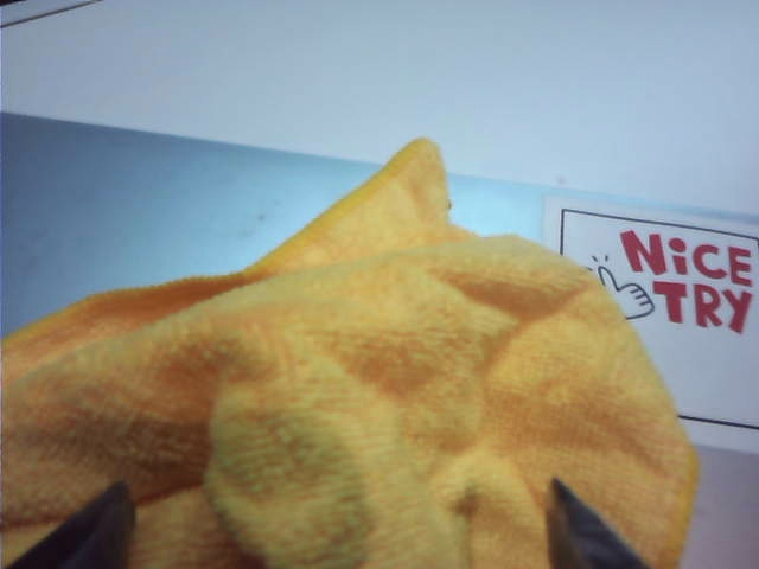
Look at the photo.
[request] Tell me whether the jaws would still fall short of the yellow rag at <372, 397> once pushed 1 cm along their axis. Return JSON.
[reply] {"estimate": true}
